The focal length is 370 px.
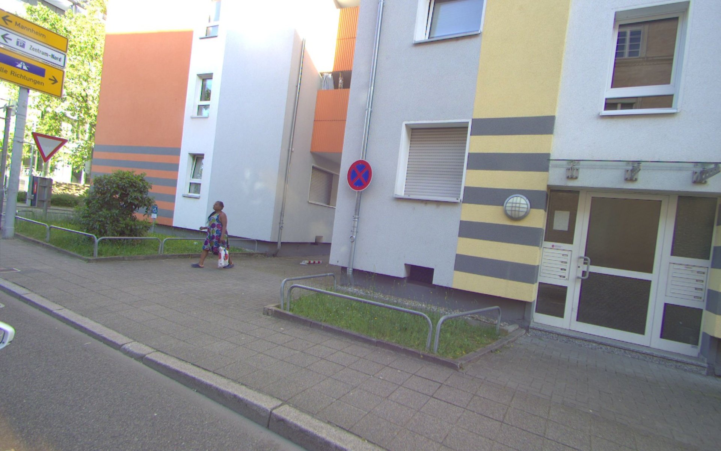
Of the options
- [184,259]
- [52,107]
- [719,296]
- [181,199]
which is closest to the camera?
[719,296]

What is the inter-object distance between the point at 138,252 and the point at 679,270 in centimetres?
1050

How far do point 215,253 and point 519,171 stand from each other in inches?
272

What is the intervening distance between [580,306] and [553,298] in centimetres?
38

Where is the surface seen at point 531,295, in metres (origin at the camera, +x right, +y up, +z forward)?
(2.61, -0.88, 5.69)

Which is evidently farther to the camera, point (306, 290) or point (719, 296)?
point (306, 290)

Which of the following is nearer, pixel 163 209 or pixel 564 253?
pixel 564 253

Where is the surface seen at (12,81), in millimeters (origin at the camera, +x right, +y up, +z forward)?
(-8617, 3657, 9140)

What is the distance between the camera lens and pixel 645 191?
5.21 meters

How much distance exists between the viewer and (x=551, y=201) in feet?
19.6

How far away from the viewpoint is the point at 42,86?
9.64 meters

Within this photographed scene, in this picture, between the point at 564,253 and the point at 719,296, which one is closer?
the point at 719,296

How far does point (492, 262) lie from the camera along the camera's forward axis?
6.01 m

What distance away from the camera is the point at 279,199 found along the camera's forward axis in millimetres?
12030

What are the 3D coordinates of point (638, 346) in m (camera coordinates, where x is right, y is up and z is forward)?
(3.96, -1.53, 5.32)

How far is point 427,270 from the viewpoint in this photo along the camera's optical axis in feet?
22.6

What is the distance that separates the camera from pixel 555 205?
19.6 feet

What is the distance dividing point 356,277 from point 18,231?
9.84 metres

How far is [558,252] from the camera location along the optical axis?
5936 millimetres

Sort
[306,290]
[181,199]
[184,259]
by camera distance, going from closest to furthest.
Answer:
[306,290] < [184,259] < [181,199]

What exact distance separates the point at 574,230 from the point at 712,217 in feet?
5.41

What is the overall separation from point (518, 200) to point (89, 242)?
9.62 meters

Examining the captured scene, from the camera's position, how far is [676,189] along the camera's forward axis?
494 centimetres
